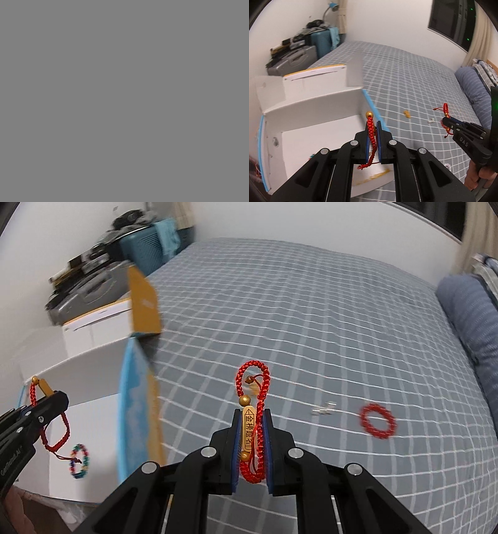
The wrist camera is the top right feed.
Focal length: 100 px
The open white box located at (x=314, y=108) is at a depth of 9 in.
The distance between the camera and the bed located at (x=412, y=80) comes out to 24 in.
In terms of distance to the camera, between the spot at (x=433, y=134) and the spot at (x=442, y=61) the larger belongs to the spot at (x=442, y=61).
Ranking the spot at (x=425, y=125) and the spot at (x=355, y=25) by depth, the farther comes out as the spot at (x=355, y=25).
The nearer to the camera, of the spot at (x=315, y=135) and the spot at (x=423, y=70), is the spot at (x=315, y=135).
